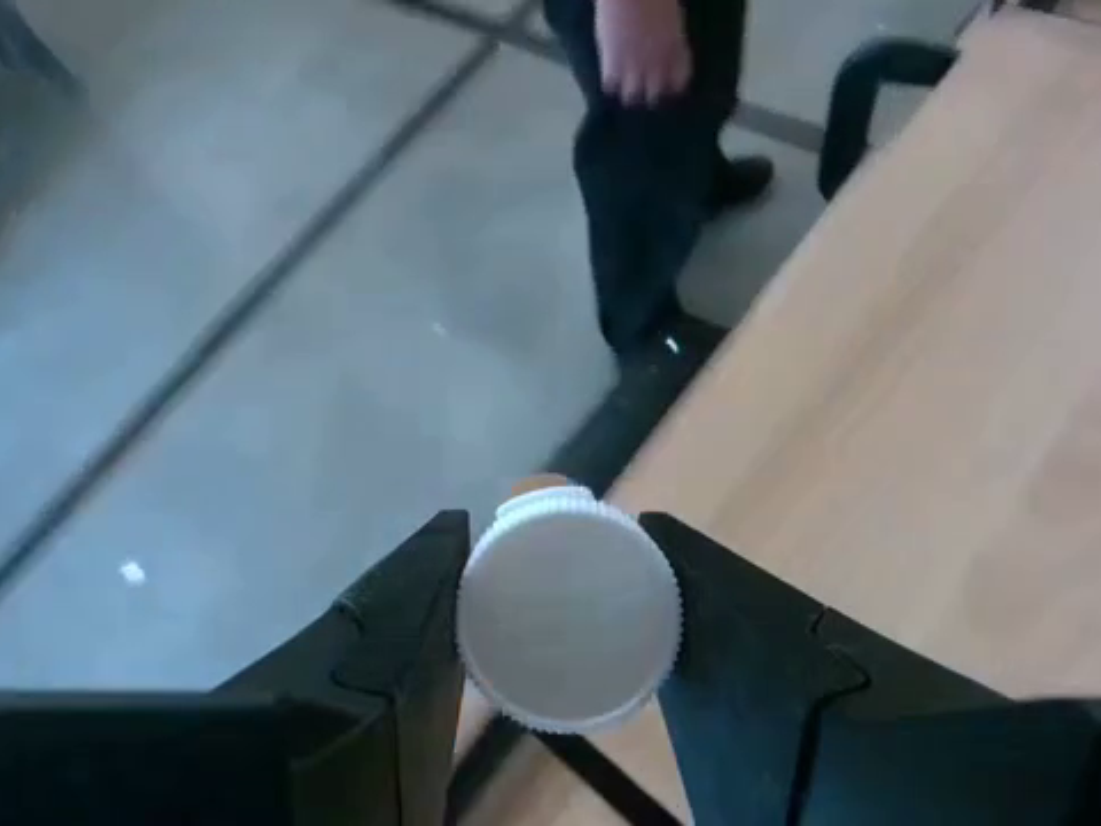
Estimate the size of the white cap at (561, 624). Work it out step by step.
Real size ≈ 2.6 cm
Opposite edges: (505, 709), (632, 519)
Size in pixels = √((632 - 505)² + (709 - 519)²) = 229 px
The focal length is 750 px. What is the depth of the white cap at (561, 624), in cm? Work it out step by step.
Depth = focal length × real size / size in pixels = 750 × 2.6 / 229 = 8.5 cm
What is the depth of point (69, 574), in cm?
159.3
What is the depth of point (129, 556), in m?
1.574
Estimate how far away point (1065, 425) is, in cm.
27.1
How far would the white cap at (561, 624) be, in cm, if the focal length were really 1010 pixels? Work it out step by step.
Depth = focal length × real size / size in pixels = 1010 × 2.6 / 229 = 11.5 cm
